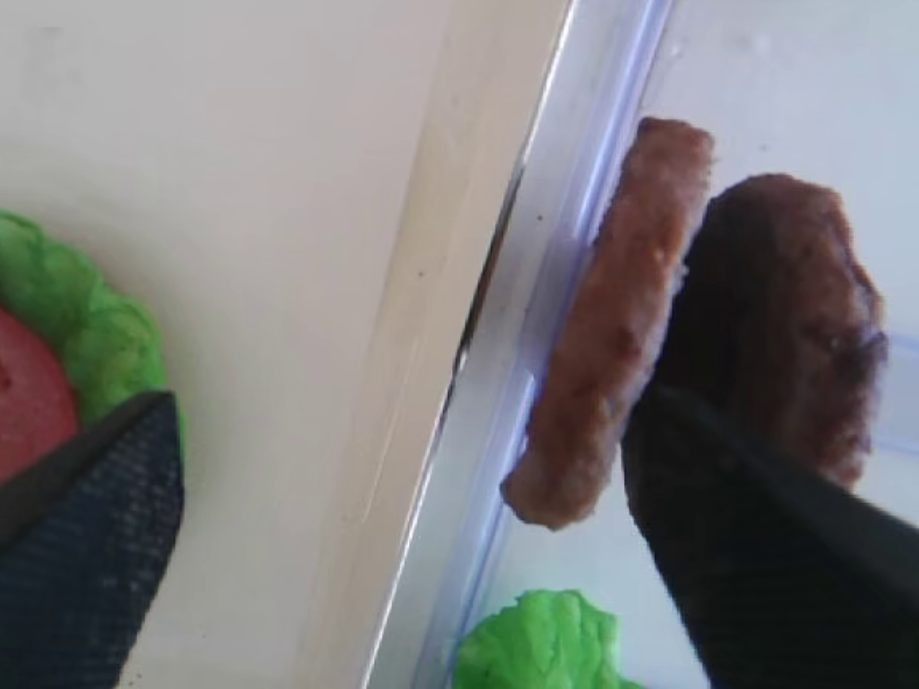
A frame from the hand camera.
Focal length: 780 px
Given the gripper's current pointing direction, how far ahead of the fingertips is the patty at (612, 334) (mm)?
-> 13mm.
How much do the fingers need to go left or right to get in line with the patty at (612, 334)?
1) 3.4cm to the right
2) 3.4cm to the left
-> 1
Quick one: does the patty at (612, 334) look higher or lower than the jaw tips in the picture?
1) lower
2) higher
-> 2
